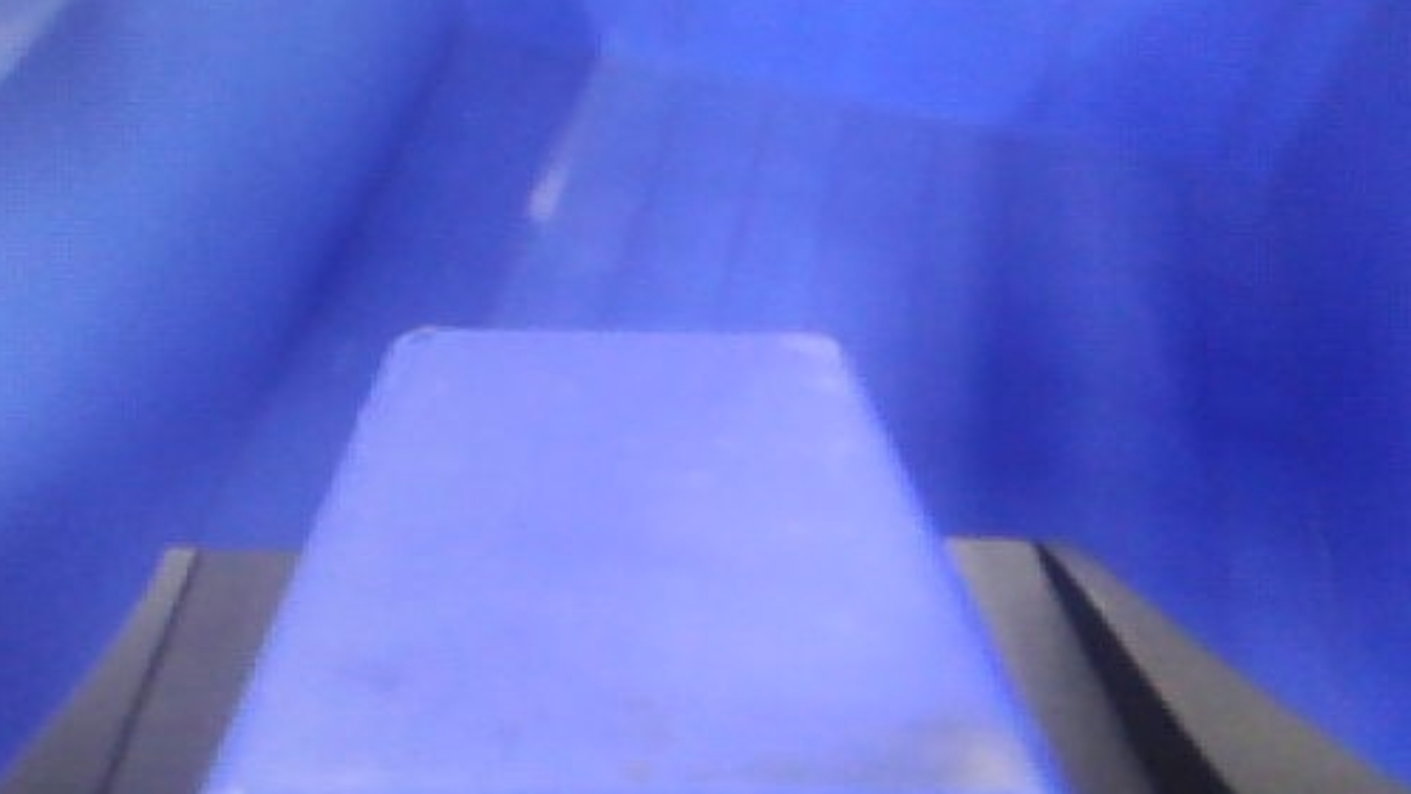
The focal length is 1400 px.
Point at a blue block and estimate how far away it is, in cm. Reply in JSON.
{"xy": [627, 696], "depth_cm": 7.3}
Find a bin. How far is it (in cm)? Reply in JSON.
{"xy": [1024, 24], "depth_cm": 49.3}
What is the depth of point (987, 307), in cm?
46.6
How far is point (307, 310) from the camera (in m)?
0.431
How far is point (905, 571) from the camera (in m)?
0.083
